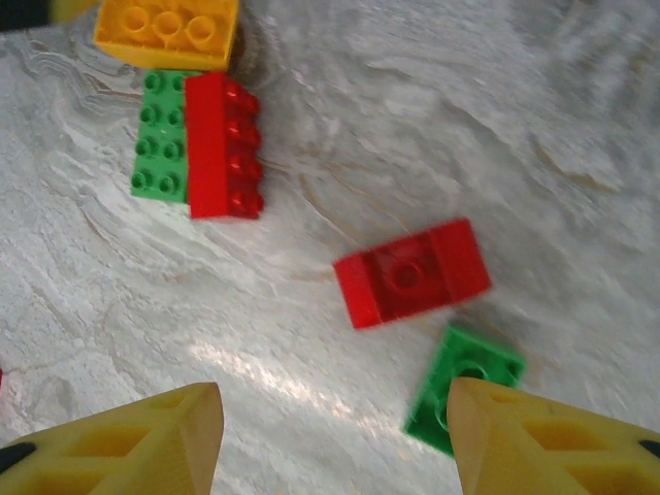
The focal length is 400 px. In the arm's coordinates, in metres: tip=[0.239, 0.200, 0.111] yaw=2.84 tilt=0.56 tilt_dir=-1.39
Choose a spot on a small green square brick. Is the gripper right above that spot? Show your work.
Small green square brick: at (159, 177)
Going straight down, the gripper lands at: (392, 333)
Offset right in the image: about -0.105 m
Offset up in the image: about 0.075 m
Image right, in the arm's axes = (cos(yaw), sin(yaw)) = (cos(2.84), sin(2.84)) = (-0.955, 0.297)
Image up, in the arm's axes = (-sin(yaw), cos(yaw)) = (-0.297, -0.955)
Move = offset right * image right + offset up * image up = -0.105 * (-0.955, 0.297) + 0.075 * (-0.297, -0.955) = (0.078, -0.103) m
Target = tip + move = (0.239, 0.200) + (0.078, -0.103) = (0.317, 0.097) m
Length of the move = sqrt(0.078^2 + (-0.103)^2) = 0.129 m
Lined up (within 0.02 m)? 0.129 >= 0.02, so no
